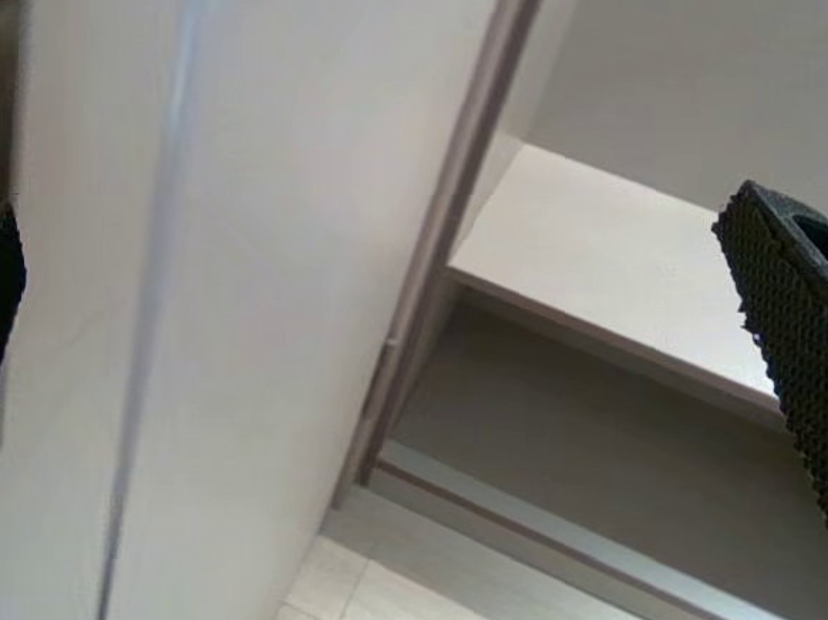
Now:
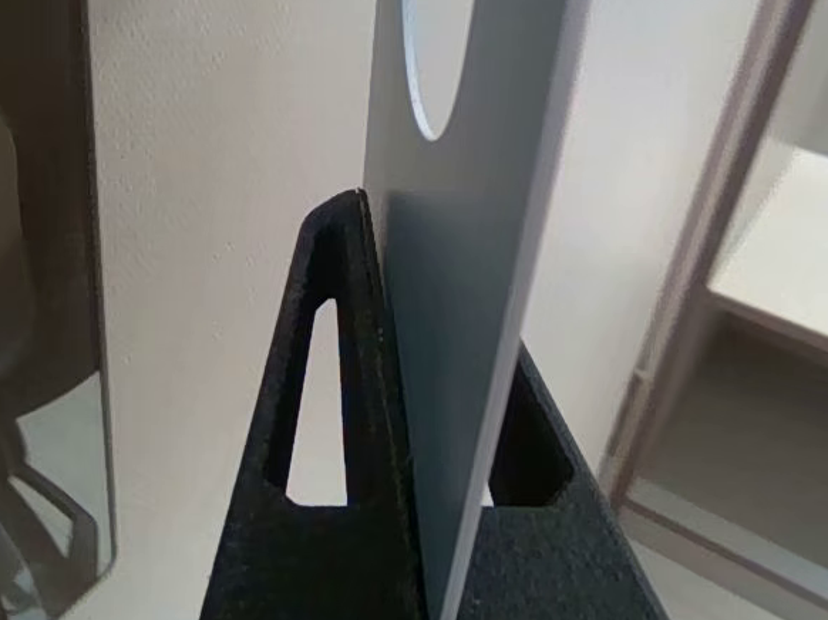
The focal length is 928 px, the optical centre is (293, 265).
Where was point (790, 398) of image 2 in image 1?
[513, 363]
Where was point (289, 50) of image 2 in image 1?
[118, 33]
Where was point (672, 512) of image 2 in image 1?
[418, 470]
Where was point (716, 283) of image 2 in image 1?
[453, 259]
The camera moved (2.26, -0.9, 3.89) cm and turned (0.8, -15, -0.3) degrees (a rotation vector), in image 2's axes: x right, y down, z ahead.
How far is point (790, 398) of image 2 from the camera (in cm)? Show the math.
In image 1: (513, 363)
Lens distortion: small
Without the rotation = (513, 363) rotated by (-0.8, 15, 0.3) degrees = (793, 389)
Disparity in y = 389 - 398 = -9 px, too small to triangulate
Depth ≈ 133.4 cm
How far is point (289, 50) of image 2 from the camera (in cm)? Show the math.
In image 1: (118, 33)
Lens distortion: small
Without the rotation = (118, 33) rotated by (-0.8, 15, 0.3) degrees = (364, 50)
Disparity in x = 364 - 289 = 75 px
Pixels from centre = 364 - 293 = 71 px
Depth = (focal length * move right - pixels from centre * move ahead) / disparity = (928 * 2.26 - 71 * 3.89) / 75 = (2097.28 - 276.19) / 75 = 1821.09 / 75 = 24.3 cm
